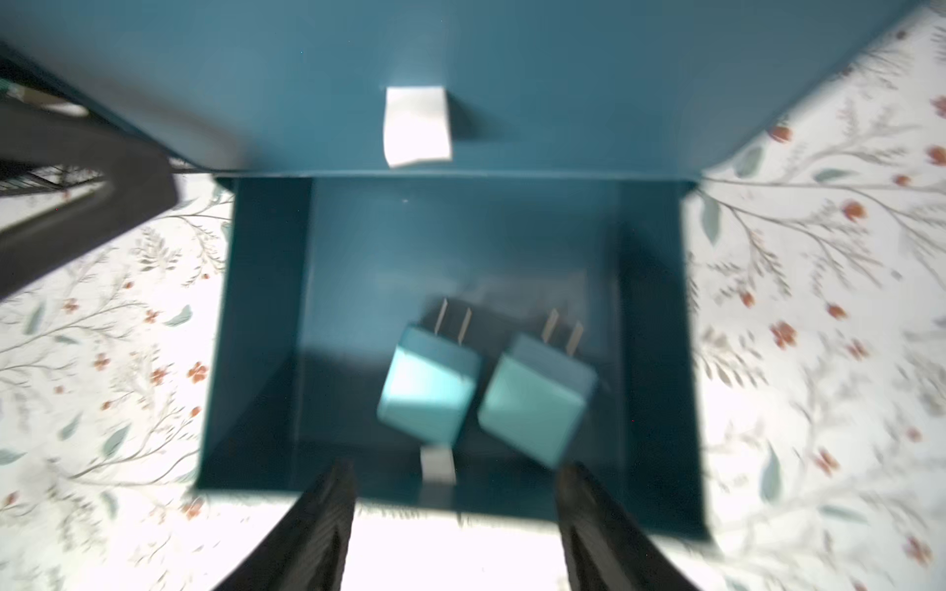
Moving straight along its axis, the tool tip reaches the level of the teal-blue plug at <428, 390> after 2.2 in.
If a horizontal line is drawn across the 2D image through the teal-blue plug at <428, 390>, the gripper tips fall below it.
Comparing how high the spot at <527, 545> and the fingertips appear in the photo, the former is lower.
